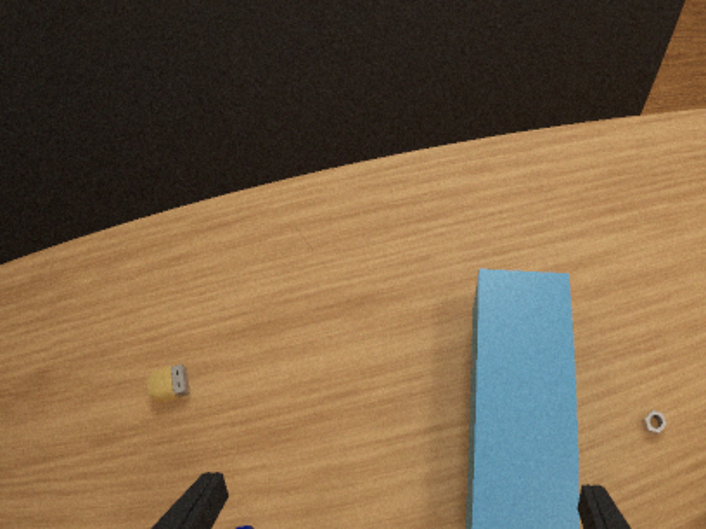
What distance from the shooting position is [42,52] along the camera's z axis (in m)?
0.49

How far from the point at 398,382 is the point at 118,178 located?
0.58 m

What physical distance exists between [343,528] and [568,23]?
645 millimetres

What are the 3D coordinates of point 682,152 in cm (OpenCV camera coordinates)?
(27.7, -9.9, 35.3)

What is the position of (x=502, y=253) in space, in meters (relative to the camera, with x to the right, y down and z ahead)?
(0.101, -0.008, 0.329)

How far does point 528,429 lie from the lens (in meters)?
0.22

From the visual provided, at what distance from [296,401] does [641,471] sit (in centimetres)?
21.2

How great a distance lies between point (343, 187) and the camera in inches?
14.81

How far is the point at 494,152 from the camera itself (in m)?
0.38

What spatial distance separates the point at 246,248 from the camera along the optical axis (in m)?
0.36

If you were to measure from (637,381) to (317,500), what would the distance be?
20.8 centimetres

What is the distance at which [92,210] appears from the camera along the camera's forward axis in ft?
2.40

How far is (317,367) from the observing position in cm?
30.7

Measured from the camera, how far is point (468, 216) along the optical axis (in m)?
0.35
